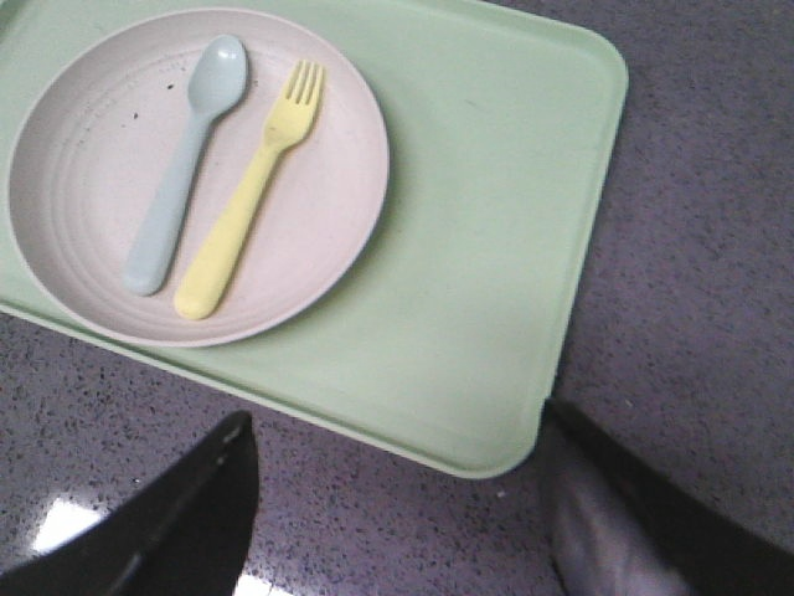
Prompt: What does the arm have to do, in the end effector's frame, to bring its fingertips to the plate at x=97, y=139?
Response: left: 17.1 centimeters, up: 2.5 centimeters, forward: 25.4 centimeters

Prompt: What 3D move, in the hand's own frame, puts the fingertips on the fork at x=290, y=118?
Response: left: 6.3 centimeters, up: 3.7 centimeters, forward: 25.9 centimeters

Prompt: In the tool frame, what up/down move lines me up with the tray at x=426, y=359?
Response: down: 7.3 centimeters

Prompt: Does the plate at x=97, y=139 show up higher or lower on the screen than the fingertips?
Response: higher

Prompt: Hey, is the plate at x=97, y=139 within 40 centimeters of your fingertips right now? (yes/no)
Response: yes

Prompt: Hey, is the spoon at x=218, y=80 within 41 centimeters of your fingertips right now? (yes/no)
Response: yes

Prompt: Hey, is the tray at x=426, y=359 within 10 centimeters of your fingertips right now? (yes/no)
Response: no

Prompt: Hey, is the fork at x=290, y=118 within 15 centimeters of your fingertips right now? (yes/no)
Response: no

